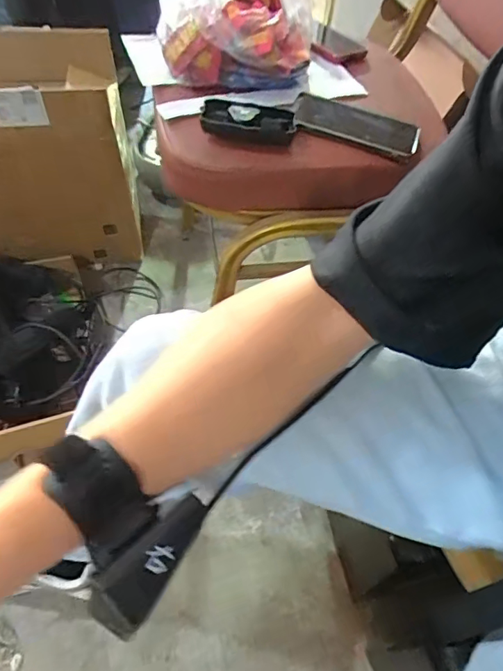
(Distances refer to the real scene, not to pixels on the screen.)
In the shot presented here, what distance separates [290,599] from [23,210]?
0.791 metres

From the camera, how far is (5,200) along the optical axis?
2.795 ft

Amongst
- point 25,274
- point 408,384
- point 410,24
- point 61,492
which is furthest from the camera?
point 25,274

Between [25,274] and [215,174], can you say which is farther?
[25,274]

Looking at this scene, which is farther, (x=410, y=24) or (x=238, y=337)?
(x=410, y=24)

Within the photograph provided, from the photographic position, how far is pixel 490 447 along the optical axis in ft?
1.260

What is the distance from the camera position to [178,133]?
551 mm

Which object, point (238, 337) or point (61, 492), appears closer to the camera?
point (61, 492)

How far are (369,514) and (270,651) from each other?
0.421 m

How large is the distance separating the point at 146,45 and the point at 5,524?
0.639 meters

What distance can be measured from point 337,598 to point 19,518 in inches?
24.93

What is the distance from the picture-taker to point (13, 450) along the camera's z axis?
0.769 m

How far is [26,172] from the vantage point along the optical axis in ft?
2.641

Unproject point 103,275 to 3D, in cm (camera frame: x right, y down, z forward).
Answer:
(-31.5, -12.8, 104.5)

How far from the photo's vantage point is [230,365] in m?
0.281

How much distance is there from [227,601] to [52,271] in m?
0.671

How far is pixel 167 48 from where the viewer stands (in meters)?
0.567

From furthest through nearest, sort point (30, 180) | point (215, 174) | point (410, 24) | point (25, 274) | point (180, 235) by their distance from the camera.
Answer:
point (180, 235) → point (25, 274) → point (30, 180) → point (410, 24) → point (215, 174)

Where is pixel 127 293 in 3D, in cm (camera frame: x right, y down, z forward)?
(-24.9, -8.5, 98.8)

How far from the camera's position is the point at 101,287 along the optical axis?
1.054 m

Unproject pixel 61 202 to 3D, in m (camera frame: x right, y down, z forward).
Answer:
(-0.350, -0.246, 0.906)

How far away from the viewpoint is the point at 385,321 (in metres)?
0.274

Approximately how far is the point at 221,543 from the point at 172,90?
634 millimetres
